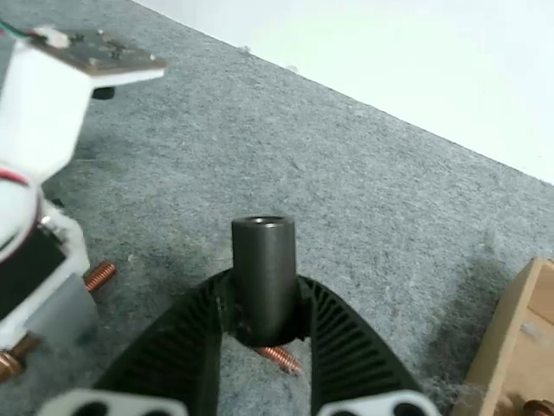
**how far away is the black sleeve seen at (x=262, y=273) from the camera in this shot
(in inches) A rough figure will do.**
5 inches

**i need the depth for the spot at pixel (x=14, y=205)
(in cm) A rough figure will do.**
12 centimeters

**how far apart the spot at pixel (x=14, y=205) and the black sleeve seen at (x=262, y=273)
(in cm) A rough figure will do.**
8 centimeters

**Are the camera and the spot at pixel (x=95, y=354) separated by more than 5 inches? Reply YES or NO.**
YES

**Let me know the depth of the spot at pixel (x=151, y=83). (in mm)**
361 millimeters

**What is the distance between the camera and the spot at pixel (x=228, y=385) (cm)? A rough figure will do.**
19 centimeters

